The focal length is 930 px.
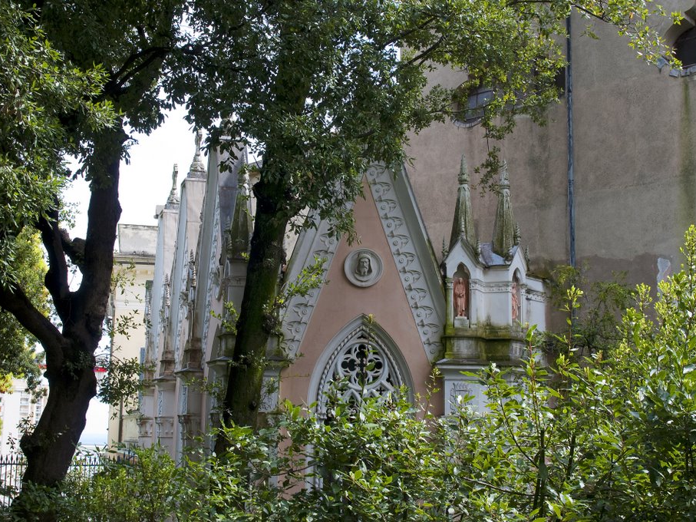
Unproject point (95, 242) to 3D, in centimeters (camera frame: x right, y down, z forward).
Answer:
(-349, -25, 1293)

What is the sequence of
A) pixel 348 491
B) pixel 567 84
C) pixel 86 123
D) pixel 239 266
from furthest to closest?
pixel 567 84 → pixel 239 266 → pixel 86 123 → pixel 348 491

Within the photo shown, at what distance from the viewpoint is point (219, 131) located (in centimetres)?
1157

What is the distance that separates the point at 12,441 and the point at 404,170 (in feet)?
25.6

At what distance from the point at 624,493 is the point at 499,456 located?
0.96 metres

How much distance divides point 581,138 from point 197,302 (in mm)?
8701

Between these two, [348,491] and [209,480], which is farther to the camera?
[209,480]

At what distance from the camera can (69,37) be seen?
1080 cm

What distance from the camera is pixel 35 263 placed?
21067mm

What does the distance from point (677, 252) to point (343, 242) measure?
21.9 feet

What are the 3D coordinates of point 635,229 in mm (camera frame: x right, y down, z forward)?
(5521, -596, 17855)

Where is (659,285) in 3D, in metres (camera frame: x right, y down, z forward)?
(2.27, 0.18, 6.78)

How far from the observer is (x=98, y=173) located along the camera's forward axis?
474 inches

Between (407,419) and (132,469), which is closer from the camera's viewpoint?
(407,419)

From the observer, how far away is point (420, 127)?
14888mm

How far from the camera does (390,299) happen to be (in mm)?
15002

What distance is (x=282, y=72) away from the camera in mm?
11242

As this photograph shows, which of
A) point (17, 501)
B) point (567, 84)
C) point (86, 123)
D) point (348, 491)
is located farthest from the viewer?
point (567, 84)

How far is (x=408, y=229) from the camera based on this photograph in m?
15.3

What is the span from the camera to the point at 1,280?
8671 millimetres

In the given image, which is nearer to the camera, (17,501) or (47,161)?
(47,161)

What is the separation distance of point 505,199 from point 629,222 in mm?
3804

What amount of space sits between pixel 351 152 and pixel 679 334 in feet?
20.5
